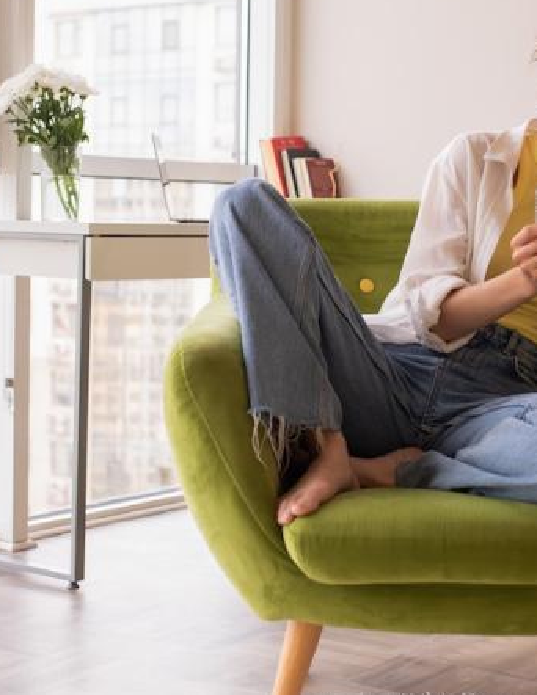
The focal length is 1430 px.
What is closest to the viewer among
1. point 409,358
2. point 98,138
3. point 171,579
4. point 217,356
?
point 217,356

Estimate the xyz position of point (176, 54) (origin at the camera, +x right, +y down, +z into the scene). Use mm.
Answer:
(-246, -788, 3809)

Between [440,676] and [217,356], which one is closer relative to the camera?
[217,356]

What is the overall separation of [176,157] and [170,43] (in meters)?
0.30

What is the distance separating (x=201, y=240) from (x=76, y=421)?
1.64 ft

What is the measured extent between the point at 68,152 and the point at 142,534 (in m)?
0.97

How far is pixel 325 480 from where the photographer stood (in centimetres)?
187

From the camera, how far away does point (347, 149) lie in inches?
154

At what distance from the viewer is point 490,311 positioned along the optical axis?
2.16m

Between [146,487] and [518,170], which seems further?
[146,487]

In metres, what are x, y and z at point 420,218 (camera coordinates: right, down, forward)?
(0.24, -0.21, 2.30)

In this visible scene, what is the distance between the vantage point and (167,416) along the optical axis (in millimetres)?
1872

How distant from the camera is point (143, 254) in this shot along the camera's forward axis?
2971 millimetres

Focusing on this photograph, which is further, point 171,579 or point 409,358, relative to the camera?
point 171,579

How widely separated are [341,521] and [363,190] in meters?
2.17

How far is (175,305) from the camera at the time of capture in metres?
3.89

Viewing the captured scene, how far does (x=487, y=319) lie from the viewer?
218cm

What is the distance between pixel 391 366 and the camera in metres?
2.14

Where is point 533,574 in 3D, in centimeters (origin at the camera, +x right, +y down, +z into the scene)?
(34, 29, 182)

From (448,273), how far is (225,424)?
21.7 inches

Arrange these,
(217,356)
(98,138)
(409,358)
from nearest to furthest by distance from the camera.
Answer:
(217,356) < (409,358) < (98,138)

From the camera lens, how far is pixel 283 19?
13.1 feet

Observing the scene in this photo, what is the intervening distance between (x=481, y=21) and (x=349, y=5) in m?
0.42
